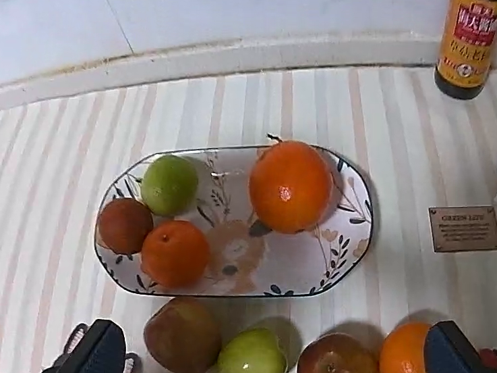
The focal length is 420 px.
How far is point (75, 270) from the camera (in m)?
0.413
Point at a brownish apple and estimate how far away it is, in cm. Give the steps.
Location: (183, 336)
Edges: (158, 309), (213, 364)
Apparent span = √((213 − 158)² + (364 − 309)²) = 78 px
Physical span ≈ 6.3 cm
Distance = focal length × physical span / apparent span = 420 × 6.3 / 78 = 33.9 cm
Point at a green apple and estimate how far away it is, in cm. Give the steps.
Location: (170, 182)
Edges: (139, 180), (197, 191)
Apparent span = √((197 − 139)² + (191 − 180)²) = 59 px
Physical span ≈ 5.8 cm
Distance = focal length × physical span / apparent span = 420 × 5.8 / 59 = 41.3 cm
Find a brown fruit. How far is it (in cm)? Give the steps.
Location: (125, 225)
Edges: (110, 250), (137, 200)
Apparent span = √((137 − 110)² + (250 − 200)²) = 57 px
Physical span ≈ 5.3 cm
Distance = focal length × physical span / apparent span = 420 × 5.3 / 57 = 39.1 cm
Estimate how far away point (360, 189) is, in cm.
38.9
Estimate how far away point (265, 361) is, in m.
0.311
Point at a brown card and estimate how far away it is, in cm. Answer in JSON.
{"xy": [465, 228], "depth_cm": 38.5}
